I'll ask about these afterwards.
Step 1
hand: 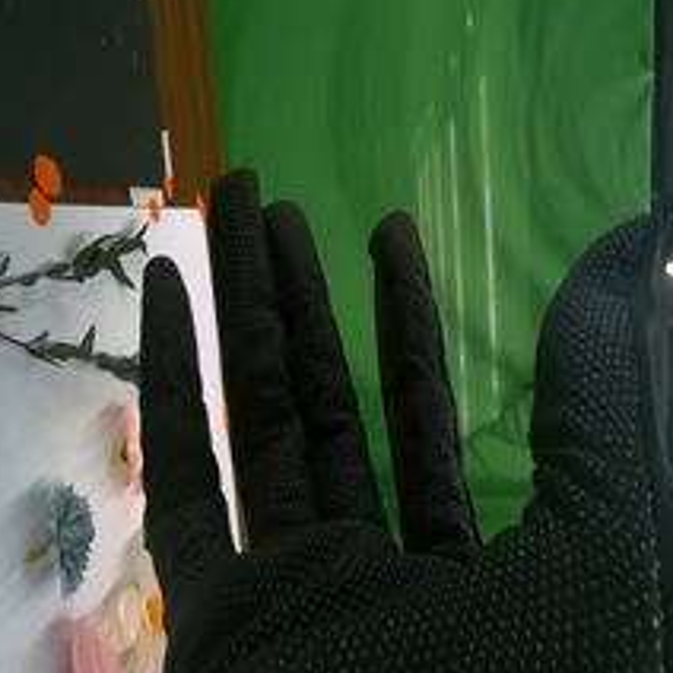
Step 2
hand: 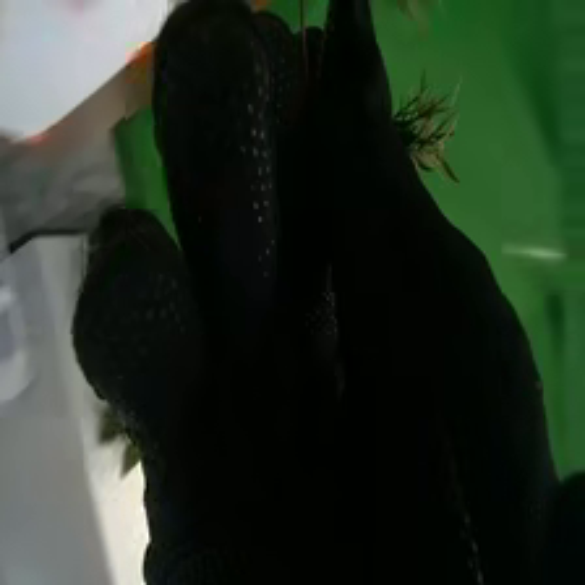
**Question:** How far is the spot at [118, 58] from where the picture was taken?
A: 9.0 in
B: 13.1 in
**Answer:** B

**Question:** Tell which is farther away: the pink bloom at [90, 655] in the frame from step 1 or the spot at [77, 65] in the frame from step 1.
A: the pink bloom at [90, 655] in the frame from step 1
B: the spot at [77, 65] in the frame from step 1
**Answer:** B

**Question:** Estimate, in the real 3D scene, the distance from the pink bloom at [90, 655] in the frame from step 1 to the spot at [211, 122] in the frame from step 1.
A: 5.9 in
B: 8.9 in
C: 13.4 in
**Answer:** C

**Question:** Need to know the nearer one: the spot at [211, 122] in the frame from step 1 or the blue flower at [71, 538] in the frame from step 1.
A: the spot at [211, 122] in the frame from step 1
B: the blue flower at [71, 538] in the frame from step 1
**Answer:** B

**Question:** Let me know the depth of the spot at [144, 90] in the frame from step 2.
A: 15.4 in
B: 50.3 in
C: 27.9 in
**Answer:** A

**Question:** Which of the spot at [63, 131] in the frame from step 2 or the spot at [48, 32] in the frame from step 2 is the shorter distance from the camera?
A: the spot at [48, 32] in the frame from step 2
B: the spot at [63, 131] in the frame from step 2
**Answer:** A

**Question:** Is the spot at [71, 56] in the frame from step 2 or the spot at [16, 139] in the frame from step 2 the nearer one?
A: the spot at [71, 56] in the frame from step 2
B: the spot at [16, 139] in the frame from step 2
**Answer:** A

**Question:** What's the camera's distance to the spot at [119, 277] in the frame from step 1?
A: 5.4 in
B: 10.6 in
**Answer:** B

